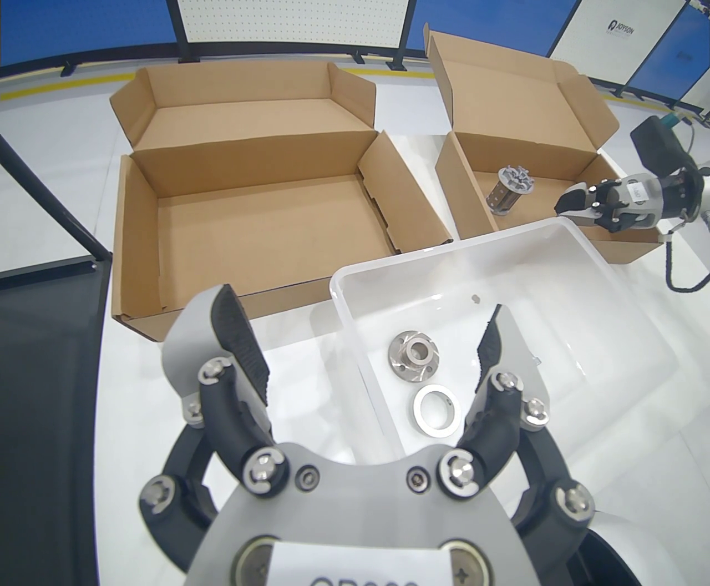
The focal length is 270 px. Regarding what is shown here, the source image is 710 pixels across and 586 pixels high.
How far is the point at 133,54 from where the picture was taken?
1334 mm

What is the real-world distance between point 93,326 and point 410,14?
2.19 meters

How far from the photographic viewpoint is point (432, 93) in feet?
5.15

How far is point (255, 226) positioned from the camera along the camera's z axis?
356 mm

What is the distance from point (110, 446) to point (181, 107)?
1.637 ft

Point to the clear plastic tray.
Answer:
[561,233]

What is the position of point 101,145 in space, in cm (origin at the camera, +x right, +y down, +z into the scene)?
(-112.2, -67.9, 110.8)

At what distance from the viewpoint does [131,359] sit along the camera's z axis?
0.861 feet

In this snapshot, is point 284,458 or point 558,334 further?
point 558,334

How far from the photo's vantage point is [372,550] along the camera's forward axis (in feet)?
0.16

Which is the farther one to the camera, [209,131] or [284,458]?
[209,131]

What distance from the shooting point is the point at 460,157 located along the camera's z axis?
0.37 meters

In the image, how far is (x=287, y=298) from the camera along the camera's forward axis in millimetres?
278

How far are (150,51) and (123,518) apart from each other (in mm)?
2153

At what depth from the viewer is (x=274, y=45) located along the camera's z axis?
1478mm

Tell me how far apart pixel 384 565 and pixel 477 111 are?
556mm

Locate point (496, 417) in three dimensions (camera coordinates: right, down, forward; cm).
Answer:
(4.1, 3.4, 7.2)

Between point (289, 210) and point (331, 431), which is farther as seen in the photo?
point (289, 210)
